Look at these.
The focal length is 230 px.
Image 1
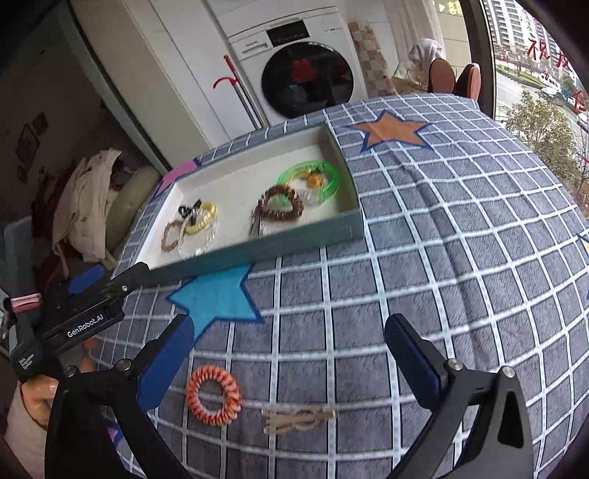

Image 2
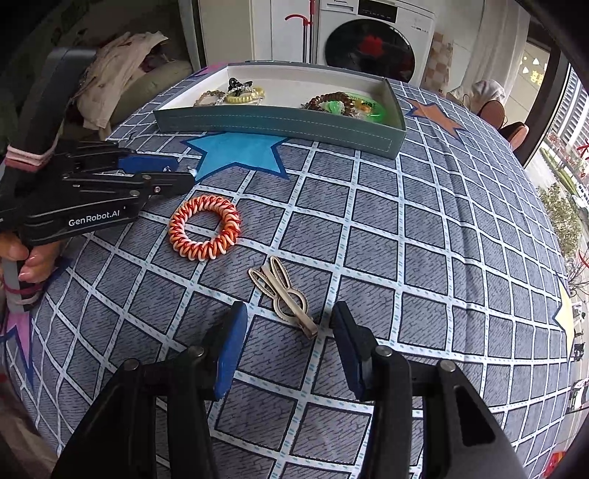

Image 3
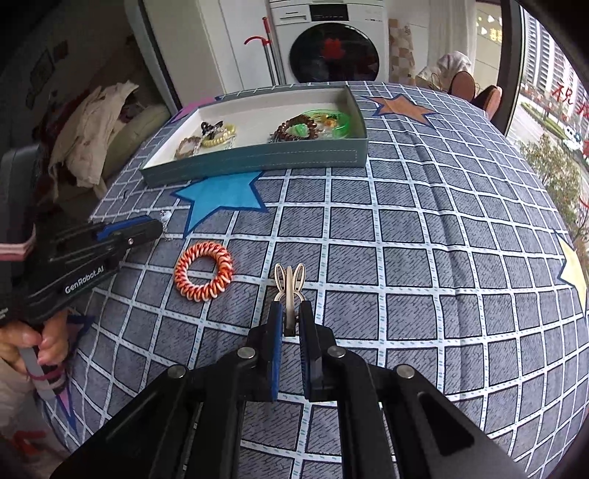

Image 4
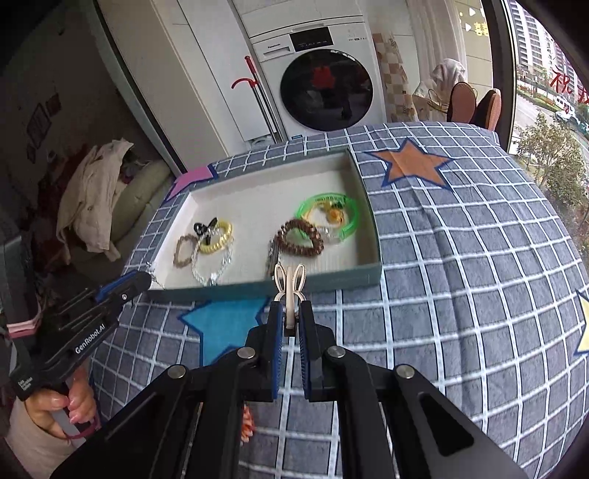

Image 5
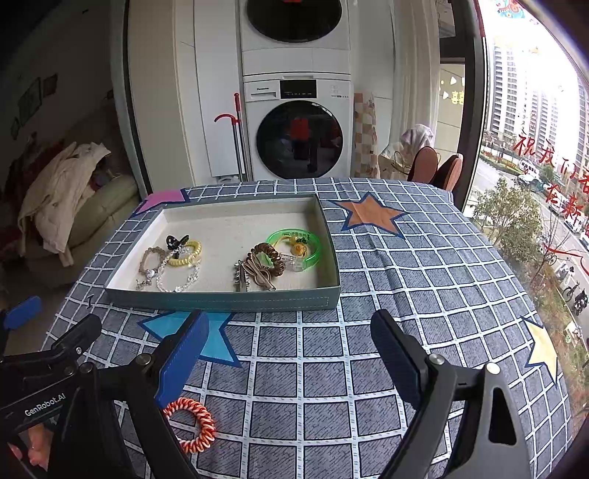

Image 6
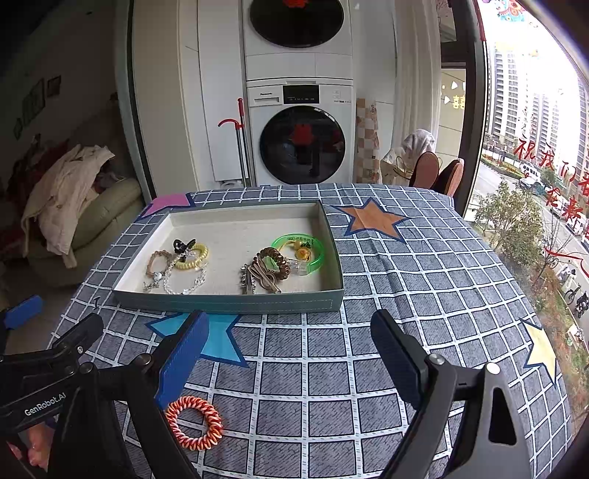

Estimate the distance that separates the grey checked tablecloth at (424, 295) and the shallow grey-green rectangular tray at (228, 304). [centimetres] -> 23.8
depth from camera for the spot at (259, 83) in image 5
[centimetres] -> 96.7
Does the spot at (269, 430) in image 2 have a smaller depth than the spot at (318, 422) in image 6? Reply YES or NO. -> YES
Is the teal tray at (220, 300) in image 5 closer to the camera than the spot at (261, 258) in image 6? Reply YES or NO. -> YES
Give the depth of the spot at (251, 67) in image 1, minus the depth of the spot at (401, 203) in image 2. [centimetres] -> 72.1
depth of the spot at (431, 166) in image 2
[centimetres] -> 20.0
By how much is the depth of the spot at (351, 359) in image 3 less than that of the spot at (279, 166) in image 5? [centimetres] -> 121.5
